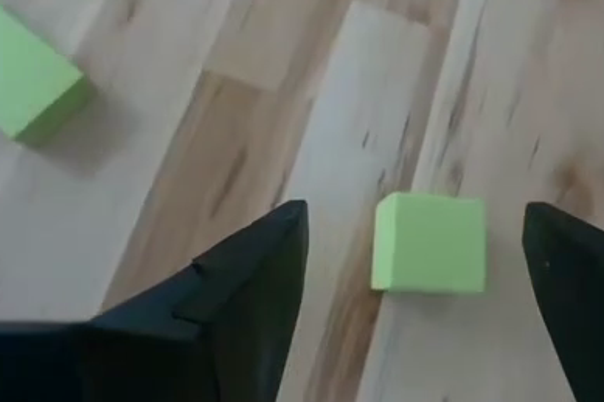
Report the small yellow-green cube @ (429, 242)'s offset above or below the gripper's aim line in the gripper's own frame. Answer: Shift 27 mm down.
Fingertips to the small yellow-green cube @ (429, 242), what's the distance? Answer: 47 mm, roughly.
